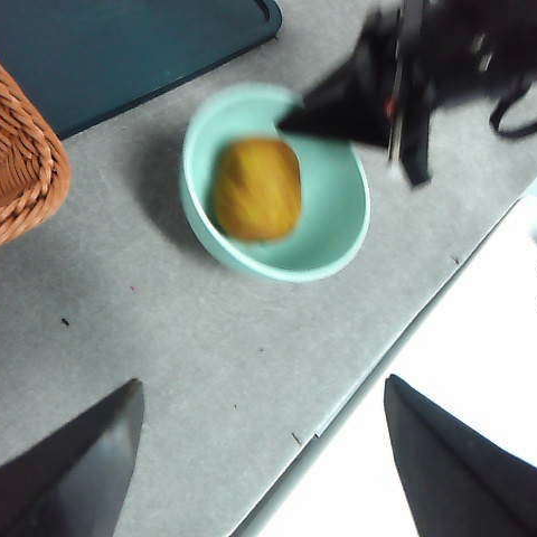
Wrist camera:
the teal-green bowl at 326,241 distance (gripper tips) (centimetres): 23.9
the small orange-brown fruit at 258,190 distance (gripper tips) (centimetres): 21.3
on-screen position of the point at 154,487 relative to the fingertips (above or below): below
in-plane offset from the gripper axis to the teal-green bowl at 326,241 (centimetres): right 4.1 / down 3.4
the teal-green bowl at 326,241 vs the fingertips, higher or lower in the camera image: higher
